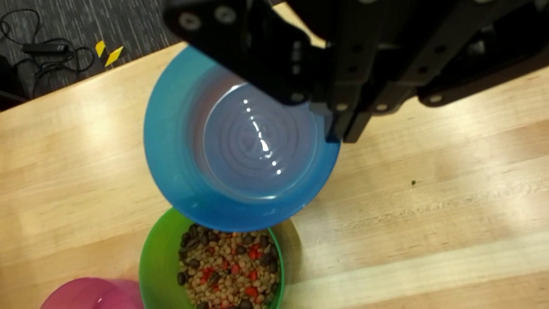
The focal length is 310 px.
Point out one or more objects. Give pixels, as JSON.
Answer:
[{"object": "green bowl", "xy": [159, 266]}, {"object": "blue bowl", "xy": [240, 210]}]

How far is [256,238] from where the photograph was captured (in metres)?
0.369
